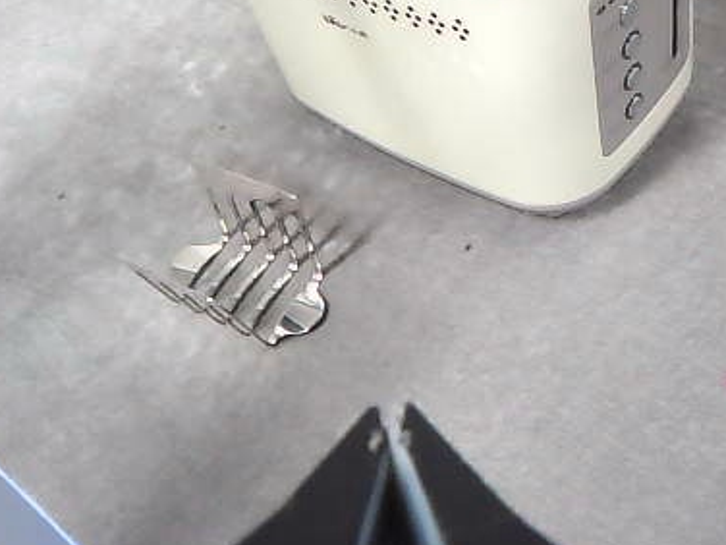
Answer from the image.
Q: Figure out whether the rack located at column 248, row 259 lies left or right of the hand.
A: left
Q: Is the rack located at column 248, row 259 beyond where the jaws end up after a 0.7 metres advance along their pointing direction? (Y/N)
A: N
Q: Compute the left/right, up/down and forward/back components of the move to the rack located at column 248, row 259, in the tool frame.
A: 0.087 metres to the left; 0.118 metres down; 0.386 metres forward
